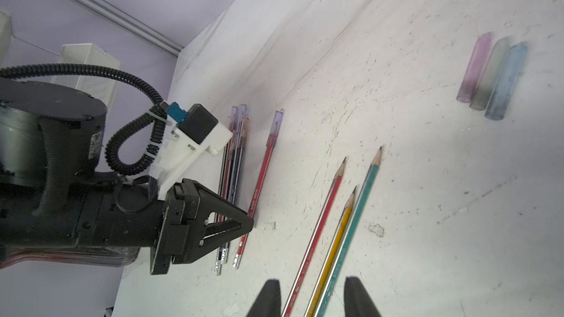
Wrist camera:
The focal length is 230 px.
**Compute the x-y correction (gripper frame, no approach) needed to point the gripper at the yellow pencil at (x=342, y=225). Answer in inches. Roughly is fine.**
1 right; 2 down

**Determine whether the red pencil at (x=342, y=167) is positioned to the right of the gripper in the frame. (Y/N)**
Y

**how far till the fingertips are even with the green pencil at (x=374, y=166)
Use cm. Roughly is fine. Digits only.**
12

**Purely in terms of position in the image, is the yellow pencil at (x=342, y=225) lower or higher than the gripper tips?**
higher

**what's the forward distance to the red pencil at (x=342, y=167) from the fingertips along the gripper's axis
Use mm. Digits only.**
137

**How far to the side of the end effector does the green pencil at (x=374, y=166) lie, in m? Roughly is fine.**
0.06 right

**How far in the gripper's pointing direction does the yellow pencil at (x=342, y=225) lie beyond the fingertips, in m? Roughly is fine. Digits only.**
0.10

